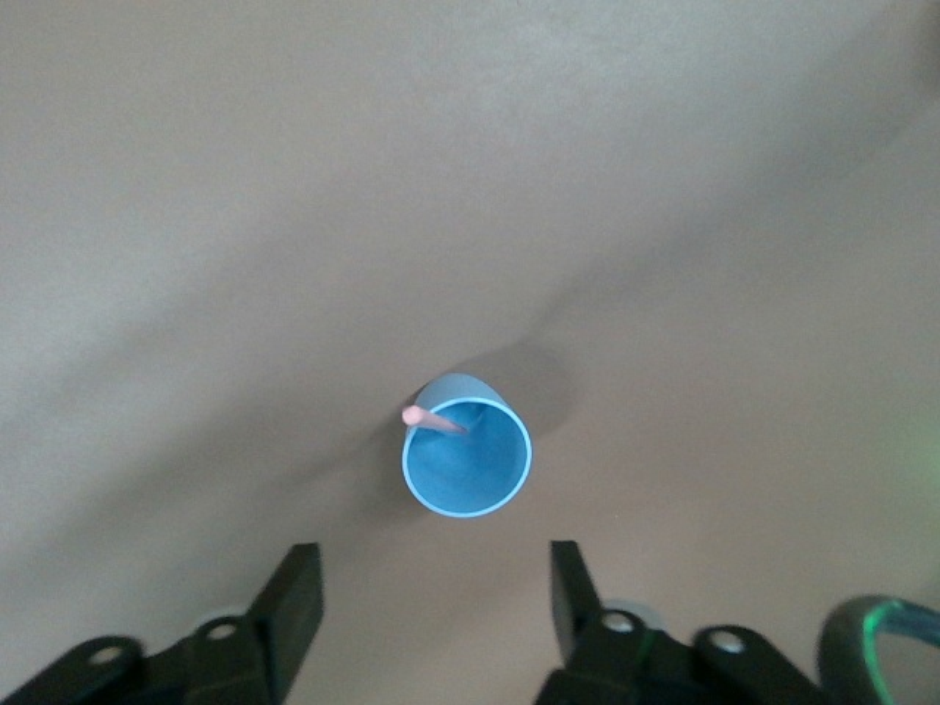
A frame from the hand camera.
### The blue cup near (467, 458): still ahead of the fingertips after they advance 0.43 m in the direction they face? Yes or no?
No.

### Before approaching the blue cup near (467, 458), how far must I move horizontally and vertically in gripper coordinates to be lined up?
Right 0.009 m, then down 0.045 m.

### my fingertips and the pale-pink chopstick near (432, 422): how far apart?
0.169 m.

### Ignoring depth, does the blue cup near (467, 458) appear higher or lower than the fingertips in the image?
Higher.

